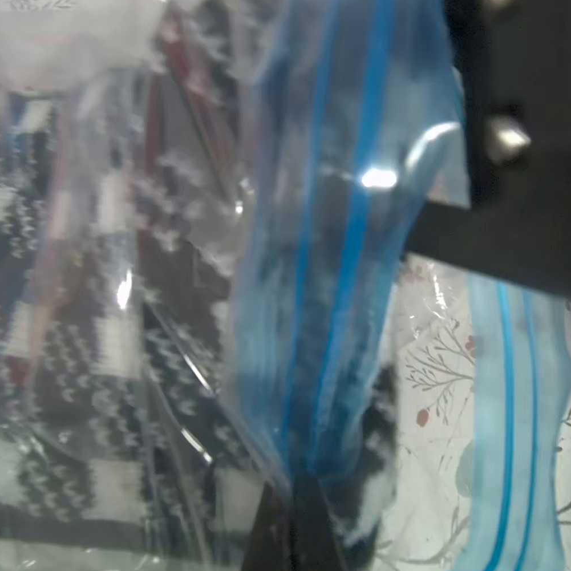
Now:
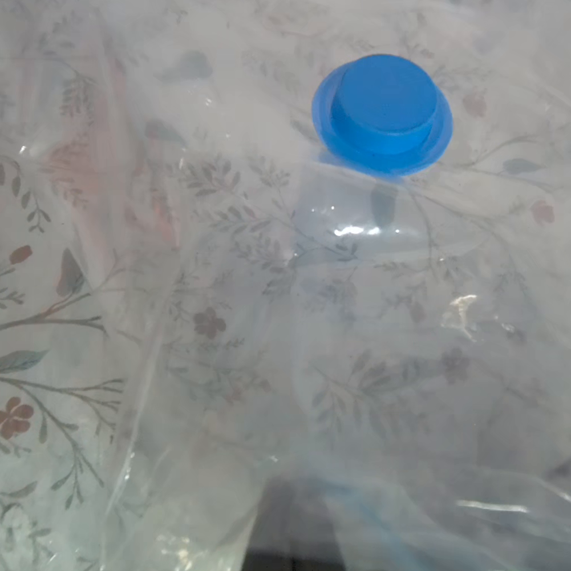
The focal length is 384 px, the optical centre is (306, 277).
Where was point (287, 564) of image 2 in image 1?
on the gripper
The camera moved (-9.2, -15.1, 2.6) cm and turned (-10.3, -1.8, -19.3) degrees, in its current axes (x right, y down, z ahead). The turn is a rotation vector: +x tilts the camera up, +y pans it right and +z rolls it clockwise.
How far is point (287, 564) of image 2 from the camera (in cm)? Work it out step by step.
Same point in image 1: it moves with the camera, so can't triangulate
Estimated depth: about 7.0 cm
